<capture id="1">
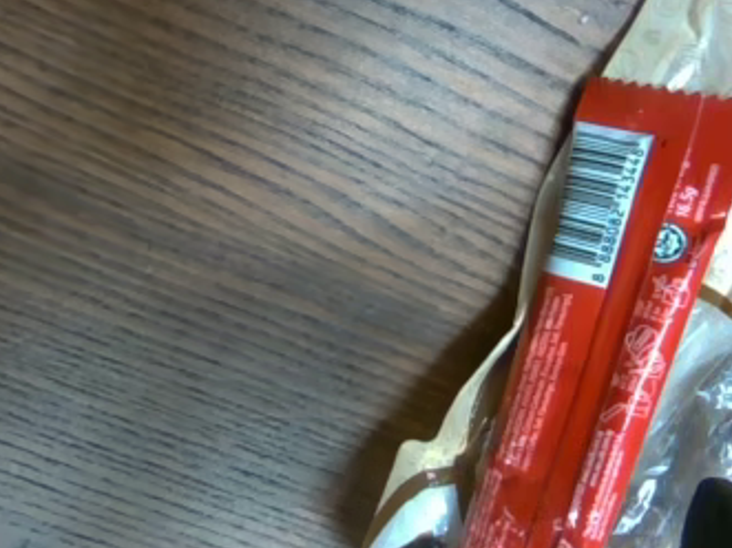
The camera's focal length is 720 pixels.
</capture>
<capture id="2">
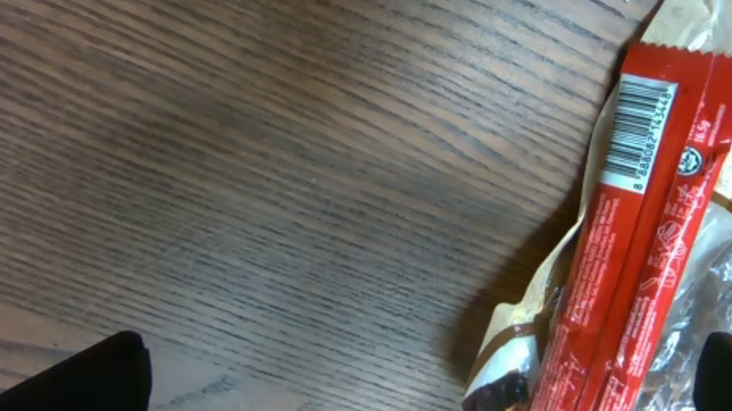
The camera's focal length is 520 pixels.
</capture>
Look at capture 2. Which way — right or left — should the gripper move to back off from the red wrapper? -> Left.
